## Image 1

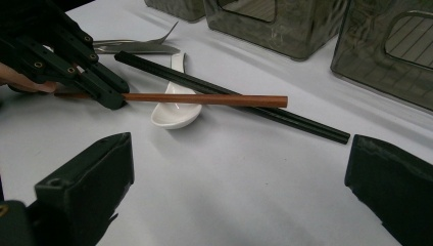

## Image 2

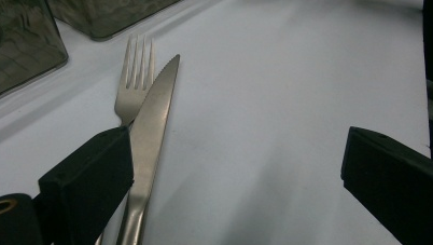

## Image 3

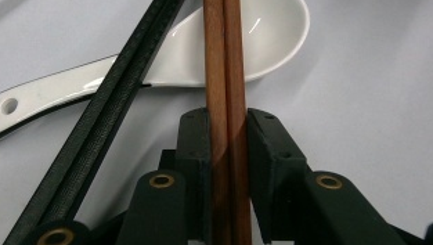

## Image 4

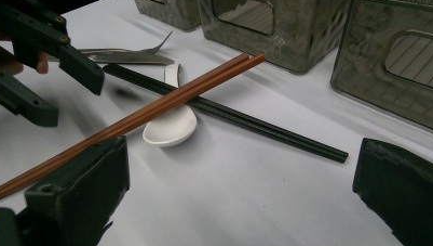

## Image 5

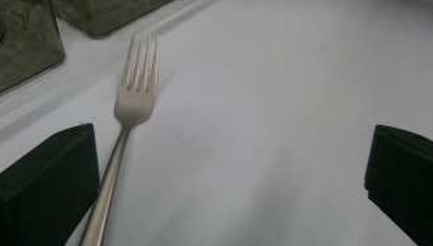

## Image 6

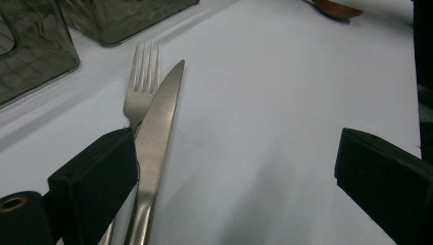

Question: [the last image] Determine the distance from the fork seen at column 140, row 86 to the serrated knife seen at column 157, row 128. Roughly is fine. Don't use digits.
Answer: Two inches

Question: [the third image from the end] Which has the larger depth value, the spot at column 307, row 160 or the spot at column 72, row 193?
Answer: The spot at column 307, row 160

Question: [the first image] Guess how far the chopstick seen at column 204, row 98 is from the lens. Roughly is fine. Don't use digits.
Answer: Seven inches

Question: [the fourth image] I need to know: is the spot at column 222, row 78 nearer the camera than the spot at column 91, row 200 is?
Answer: Nope

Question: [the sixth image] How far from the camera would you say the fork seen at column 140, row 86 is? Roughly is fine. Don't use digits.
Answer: Seven inches

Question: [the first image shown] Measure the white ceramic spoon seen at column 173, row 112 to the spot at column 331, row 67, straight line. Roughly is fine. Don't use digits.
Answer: Six inches

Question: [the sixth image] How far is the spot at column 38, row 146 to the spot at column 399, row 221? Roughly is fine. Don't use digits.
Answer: Seven inches

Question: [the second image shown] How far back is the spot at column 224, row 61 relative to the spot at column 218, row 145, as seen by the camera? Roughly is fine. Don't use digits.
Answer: Two inches

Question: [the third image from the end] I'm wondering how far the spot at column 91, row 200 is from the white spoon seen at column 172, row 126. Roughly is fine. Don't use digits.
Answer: Five inches

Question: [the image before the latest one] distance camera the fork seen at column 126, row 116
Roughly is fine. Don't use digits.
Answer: Seven inches

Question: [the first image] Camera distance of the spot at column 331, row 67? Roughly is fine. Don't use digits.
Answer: Eight inches

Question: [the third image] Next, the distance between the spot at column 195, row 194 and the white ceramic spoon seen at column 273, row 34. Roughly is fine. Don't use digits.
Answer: Three inches

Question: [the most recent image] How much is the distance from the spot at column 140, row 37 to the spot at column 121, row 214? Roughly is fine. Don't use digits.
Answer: Seven inches

